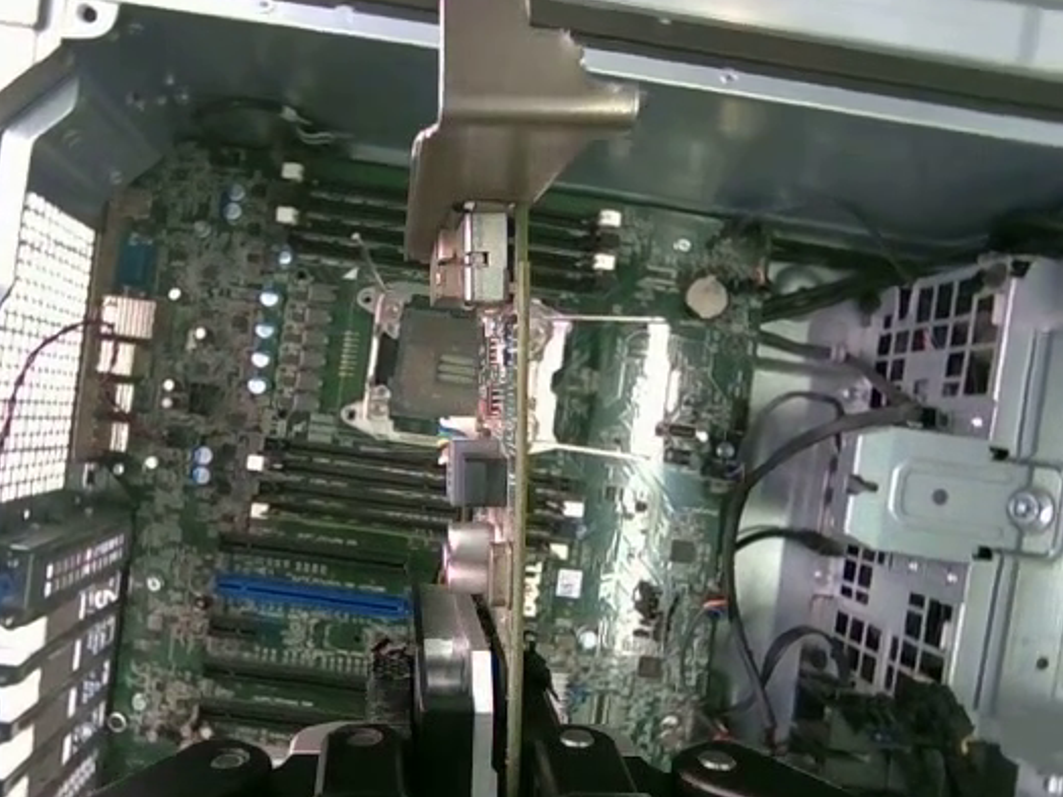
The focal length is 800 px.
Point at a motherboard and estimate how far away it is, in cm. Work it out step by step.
Location: (295, 392)
Opposite edges: (88, 450), (716, 509)
Span in the image = √((716 - 88)² + (509 - 450)²) = 631 px
Real span ≈ 29.7 cm
Distance = focal length · real span / span in the image = 800 · 29.7 / 631 = 37.7 cm
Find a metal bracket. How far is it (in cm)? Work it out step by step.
Location: (940, 497)
Opposite edges: (949, 561), (967, 438)
Span in the image = √((967 - 949)² + (561 - 438)²) = 124 px
Real span ≈ 4.8 cm
Distance = focal length · real span / span in the image = 800 · 4.8 / 124 = 31.0 cm
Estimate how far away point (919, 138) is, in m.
0.25
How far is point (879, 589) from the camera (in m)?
0.36
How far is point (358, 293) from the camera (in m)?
0.38
